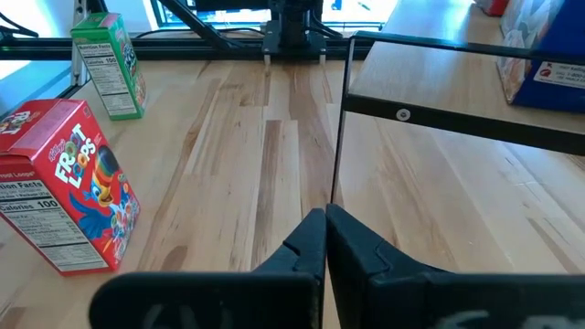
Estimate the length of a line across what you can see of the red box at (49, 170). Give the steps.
Real size ~ 13.1 cm
Edge pixels: (18, 110), (102, 270)
Size in pixels = sqrt((102 - 18)**2 + (270 - 110)**2) = 181 px
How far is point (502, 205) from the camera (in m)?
0.303
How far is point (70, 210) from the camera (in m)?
0.195
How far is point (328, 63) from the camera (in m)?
0.574
